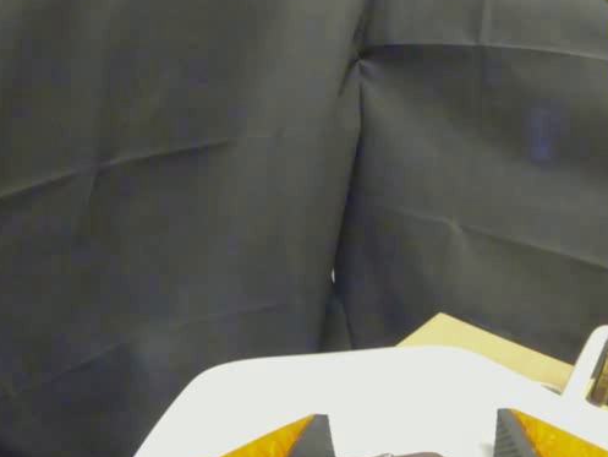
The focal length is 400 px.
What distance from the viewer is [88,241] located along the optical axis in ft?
1.705

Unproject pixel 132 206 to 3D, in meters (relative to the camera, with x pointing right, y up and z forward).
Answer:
(-0.259, 0.039, 0.543)

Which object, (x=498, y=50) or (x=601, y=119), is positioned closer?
(x=601, y=119)

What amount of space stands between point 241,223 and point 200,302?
16.4cm

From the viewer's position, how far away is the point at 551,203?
47.7 centimetres

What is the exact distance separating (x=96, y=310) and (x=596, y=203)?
77.0cm

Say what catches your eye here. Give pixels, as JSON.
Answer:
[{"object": "white hinged lid", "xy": [356, 404]}]

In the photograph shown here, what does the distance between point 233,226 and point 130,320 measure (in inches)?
9.72

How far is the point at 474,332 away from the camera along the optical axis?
2.008ft

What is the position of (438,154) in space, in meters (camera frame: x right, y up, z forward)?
(0.213, 0.139, 0.596)

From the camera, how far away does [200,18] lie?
0.493m

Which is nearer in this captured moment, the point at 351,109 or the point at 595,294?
the point at 595,294

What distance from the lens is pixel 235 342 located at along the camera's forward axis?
68.5cm

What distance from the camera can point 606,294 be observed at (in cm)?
43.6

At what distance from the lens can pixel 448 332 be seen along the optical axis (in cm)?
62.8

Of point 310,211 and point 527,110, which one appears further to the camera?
point 310,211

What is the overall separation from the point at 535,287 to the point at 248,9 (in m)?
0.674

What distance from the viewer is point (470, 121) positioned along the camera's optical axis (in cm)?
54.1
